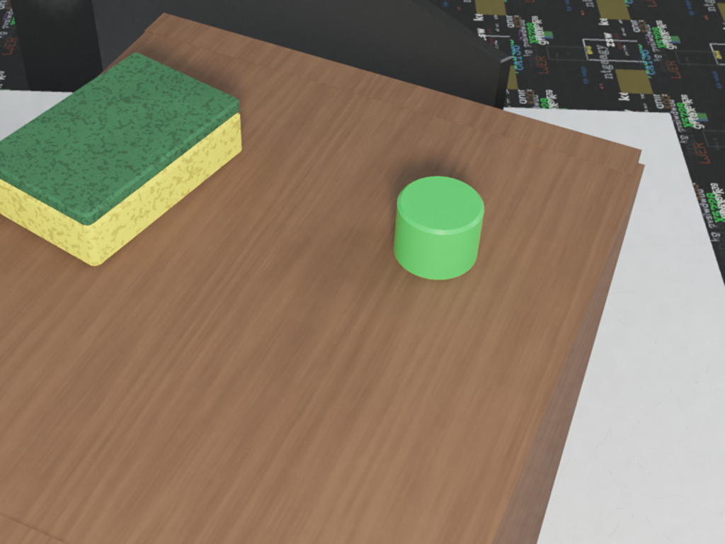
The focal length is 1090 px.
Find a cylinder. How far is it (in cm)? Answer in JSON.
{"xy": [437, 227], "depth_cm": 38.9}
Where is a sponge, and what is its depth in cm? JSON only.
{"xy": [115, 156], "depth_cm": 40.7}
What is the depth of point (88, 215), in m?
0.385
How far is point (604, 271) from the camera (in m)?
0.427
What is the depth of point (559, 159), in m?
0.459
